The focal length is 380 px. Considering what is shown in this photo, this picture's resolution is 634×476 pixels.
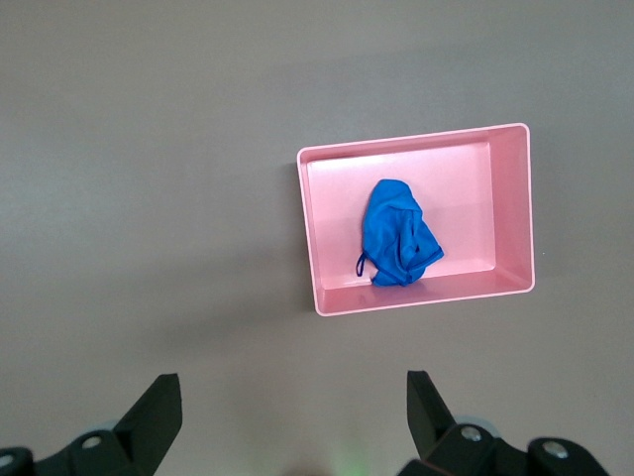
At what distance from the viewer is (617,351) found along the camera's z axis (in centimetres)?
66.9

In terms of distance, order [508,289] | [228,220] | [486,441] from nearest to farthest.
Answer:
[486,441]
[508,289]
[228,220]

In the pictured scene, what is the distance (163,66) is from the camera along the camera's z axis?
1.959ft

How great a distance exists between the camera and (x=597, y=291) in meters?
0.652

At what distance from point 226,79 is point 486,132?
0.403 meters

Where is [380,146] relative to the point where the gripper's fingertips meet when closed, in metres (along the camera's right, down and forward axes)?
(0.100, -0.195, 0.392)

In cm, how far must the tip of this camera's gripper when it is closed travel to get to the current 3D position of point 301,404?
56.6

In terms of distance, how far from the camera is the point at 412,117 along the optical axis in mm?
610

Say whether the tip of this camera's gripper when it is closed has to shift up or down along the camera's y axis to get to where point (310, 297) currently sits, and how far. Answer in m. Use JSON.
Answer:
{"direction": "down", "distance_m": 0.039}

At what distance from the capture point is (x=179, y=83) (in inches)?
23.66

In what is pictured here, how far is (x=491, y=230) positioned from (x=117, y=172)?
62.3cm

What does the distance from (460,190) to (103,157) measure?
0.582 meters

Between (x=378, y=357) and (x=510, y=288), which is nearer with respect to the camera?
(x=510, y=288)

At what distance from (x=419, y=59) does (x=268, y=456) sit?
0.727 metres

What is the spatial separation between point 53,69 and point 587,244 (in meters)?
0.914

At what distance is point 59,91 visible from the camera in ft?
1.975

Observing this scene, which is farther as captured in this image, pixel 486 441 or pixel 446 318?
pixel 446 318

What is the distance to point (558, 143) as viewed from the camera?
24.27 inches

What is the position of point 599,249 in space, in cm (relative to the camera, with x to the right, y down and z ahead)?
(47.4, 1.7, 64.2)

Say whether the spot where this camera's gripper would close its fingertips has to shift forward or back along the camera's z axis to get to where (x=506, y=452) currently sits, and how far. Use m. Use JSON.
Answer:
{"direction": "back", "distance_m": 0.060}

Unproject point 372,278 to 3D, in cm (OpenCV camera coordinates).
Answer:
(9.0, 6.5, 64.5)

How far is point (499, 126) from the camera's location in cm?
51.6

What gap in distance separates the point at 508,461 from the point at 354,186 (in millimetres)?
544

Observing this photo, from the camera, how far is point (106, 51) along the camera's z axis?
59.4 cm

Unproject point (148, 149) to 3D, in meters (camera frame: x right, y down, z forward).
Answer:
(-0.276, -0.146, 0.615)

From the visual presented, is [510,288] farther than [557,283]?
No

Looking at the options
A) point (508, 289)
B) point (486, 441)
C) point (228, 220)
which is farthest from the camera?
point (228, 220)
